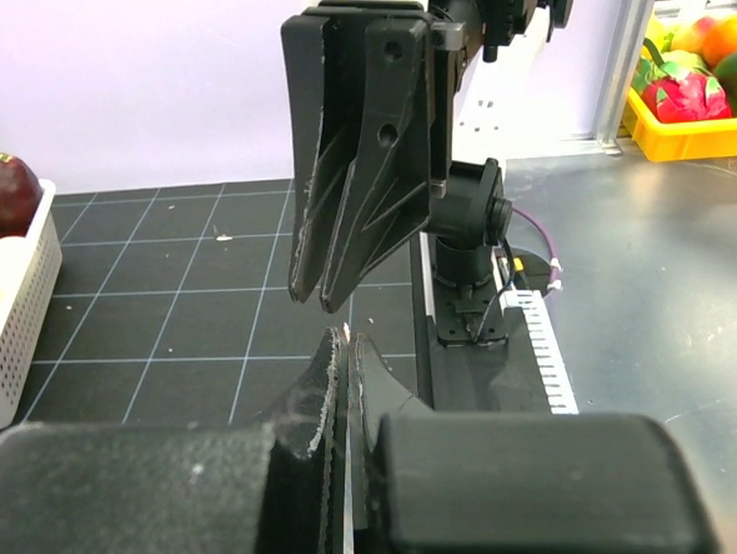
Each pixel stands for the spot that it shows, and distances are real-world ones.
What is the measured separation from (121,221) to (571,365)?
0.64 m

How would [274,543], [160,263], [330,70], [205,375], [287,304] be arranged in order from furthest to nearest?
[160,263] → [287,304] → [205,375] → [330,70] → [274,543]

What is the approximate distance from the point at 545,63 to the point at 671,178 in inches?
9.37

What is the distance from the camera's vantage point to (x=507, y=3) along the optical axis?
11.83 inches

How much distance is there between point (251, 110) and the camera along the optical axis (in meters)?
0.74

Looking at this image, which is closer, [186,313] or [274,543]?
[274,543]

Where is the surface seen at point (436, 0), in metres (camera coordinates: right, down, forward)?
(0.036, -0.148, 0.264)

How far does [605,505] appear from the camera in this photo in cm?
3.1

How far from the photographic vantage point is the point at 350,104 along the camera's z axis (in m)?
0.23

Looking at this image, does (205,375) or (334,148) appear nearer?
(334,148)

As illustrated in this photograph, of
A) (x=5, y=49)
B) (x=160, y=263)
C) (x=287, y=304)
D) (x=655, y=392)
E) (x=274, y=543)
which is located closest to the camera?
(x=274, y=543)

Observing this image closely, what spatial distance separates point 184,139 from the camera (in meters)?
0.77

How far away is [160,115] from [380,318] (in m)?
0.49

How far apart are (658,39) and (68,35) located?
897mm

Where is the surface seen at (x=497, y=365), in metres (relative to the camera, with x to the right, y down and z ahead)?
(0.126, 0.087, 0.479)

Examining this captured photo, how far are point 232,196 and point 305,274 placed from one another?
55.9 cm

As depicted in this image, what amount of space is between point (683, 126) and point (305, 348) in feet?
1.92

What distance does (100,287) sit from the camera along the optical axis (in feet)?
2.02

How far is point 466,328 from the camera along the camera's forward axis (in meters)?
0.51

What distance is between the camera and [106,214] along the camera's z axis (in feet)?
2.42

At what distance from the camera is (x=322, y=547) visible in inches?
2.59

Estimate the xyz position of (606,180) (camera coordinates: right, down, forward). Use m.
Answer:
(0.333, -0.134, 0.690)
